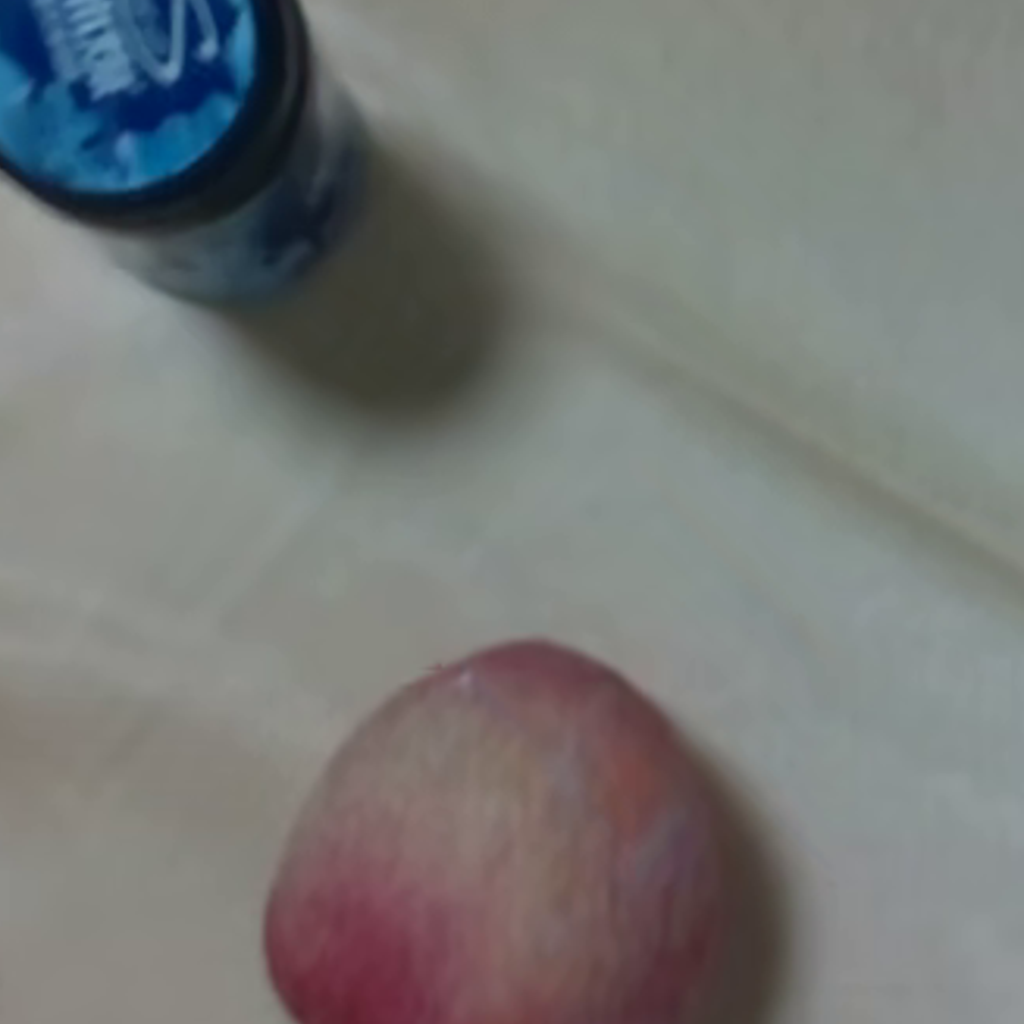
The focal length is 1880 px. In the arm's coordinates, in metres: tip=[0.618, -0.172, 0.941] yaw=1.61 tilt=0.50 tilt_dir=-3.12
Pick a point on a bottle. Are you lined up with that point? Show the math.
Bottle: pixel (129, 48)
Spot straight below the gripper: (655, 753)
Error right in the picture ≈ -0.069 m
Error up in the picture ≈ 0.096 m
Picture right, in the arm's axes = (cos(yaw), sin(yaw)) = (cos(1.61), sin(1.61)) = (-0.039, 0.999)
Picture up, in the arm's axes = (-sin(yaw), cos(yaw)) = (-0.999, -0.039)
Move = error right × picture right + error up × picture up = -0.069 × (-0.039, 0.999) + 0.096 × (-0.999, -0.039) = (-0.093, -0.073) m
New position = tip + move = (0.618, -0.172) + (-0.093, -0.073) = (0.525, -0.245) m
Distance to move = √((-0.093)² + (-0.073)²) = 0.118 m
Lined up (within 0.02 m)? 0.118 ≥ 0.02, so no
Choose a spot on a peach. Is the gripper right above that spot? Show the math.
Peach: pixel (502, 884)
Spot straight below the gripper: (655, 753)
Error right in the picture ≈ -0.022 m
Error up in the picture ≈ -0.017 m
Picture right, in the arm's axes = (cos(yaw), sin(yaw)) = (cos(1.61), sin(1.61)) = (-0.039, 0.999)
Picture up, in the arm's axes = (-sin(yaw), cos(yaw)) = (-0.999, -0.039)
Move = error right × picture right + error up × picture up = -0.022 × (-0.039, 0.999) + (-0.017) × (-0.999, -0.039) = (0.018, -0.021) m
New position = tip + move = (0.618, -0.172) + (0.018, -0.021) = (0.636, -0.193) m
Distance to move = √(0.018² + (-0.021)²) = 0.028 m
Lined up (within 0.02 m)? 0.028 ≥ 0.02, so no
